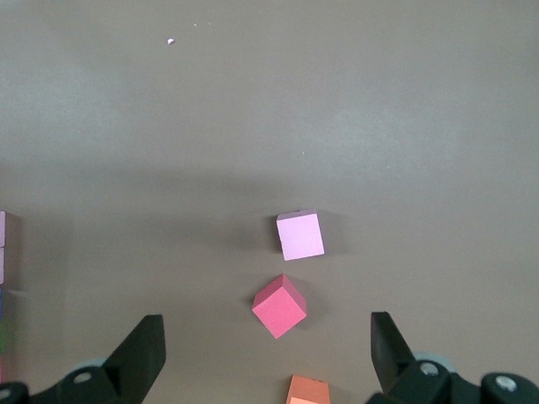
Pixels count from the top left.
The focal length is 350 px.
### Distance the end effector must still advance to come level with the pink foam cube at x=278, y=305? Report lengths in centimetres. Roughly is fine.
Around 34 centimetres forward.

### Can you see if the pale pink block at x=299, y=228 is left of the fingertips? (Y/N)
N

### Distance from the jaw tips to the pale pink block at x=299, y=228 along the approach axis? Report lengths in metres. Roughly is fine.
Roughly 0.34 metres.

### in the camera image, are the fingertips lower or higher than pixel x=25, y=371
The fingertips are higher in the camera image.

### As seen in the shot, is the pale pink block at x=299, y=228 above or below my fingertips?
In the shot, the pale pink block at x=299, y=228 is above the fingertips.

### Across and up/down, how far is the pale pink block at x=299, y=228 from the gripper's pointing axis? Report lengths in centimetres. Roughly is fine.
You'd move 2 centimetres right and 4 centimetres down.

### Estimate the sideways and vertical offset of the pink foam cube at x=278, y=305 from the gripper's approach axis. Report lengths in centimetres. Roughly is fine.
The gripper should go 1 centimetre left and 15 centimetres down.

